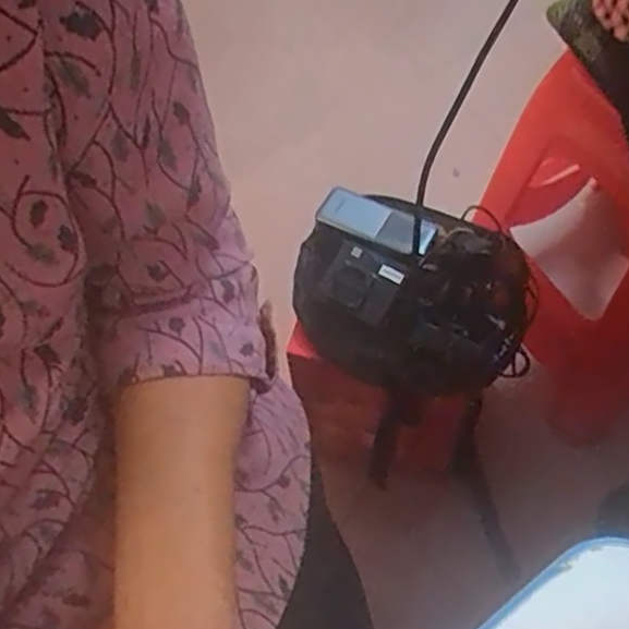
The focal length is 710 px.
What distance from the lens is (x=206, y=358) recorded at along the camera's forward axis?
36.4cm

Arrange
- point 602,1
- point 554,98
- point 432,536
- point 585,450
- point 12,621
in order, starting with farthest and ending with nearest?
point 585,450, point 432,536, point 554,98, point 602,1, point 12,621

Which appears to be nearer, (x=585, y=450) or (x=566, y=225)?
(x=585, y=450)

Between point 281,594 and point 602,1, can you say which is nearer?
point 281,594

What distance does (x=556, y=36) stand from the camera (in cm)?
74.3

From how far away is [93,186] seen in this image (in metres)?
0.295

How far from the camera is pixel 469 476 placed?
3.363 feet

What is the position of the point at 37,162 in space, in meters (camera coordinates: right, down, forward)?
(-0.096, -0.053, 0.252)

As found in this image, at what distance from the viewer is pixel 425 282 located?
737 mm

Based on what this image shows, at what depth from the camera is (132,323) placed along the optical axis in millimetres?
373

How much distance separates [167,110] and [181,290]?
107mm

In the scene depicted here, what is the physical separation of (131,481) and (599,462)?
0.922 m

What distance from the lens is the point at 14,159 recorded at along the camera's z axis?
0.248 meters

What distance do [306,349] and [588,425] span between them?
52.8 cm

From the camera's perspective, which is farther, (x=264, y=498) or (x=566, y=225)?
(x=566, y=225)

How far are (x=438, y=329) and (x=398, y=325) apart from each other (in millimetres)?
42

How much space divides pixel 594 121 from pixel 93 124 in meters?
0.620

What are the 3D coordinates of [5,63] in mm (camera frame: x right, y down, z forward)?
(-95, -77, 222)

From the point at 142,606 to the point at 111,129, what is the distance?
0.631 ft

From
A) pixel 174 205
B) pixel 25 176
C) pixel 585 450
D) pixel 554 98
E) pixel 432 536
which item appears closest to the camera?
pixel 25 176

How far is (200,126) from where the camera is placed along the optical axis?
12.66 inches

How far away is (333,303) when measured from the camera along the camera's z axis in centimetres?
75.3

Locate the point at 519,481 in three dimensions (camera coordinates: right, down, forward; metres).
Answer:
(0.344, 0.279, 1.181)
